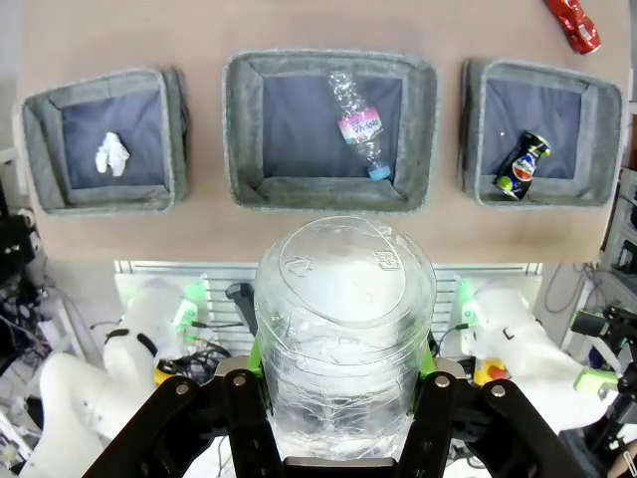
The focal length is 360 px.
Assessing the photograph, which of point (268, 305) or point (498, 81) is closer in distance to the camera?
point (268, 305)

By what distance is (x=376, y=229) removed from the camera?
0.115 metres

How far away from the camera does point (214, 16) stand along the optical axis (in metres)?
0.454

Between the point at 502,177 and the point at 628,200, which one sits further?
the point at 628,200

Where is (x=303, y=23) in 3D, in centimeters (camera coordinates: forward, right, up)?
(46.2, -2.9, 32.7)

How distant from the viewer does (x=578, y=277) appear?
5.435 feet

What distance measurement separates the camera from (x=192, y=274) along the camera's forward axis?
31.38 inches

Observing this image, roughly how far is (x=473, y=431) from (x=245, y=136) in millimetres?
504

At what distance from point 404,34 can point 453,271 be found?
53.8 centimetres

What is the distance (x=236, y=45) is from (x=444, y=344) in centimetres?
80.8

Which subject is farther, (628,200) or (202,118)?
(628,200)

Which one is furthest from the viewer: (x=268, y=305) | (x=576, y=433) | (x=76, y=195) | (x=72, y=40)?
(x=576, y=433)

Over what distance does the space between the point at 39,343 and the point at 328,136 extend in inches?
101.82

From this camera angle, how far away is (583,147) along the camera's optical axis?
1.704ft

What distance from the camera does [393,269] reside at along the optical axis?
0.346 ft

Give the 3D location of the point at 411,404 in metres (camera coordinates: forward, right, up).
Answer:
(0.115, 0.031, -0.055)

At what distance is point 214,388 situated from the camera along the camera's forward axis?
106mm

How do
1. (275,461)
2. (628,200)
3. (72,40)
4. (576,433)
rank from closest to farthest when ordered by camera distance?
(275,461) < (72,40) < (628,200) < (576,433)

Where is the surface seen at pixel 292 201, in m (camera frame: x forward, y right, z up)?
(0.543, -0.046, 0.067)

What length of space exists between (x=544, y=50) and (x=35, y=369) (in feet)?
10.913

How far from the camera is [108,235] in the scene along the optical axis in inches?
23.81

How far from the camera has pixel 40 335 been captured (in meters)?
1.889

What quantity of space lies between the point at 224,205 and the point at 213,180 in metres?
0.046
